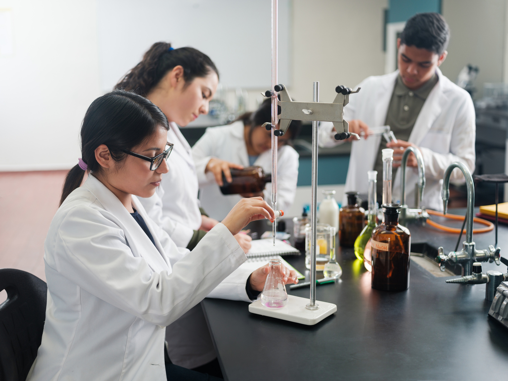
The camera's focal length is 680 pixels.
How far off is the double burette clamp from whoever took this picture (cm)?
157
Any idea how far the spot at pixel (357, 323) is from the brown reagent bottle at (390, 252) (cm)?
23
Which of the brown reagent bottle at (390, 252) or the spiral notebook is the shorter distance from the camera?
brown reagent bottle
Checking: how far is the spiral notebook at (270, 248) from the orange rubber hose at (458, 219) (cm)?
76
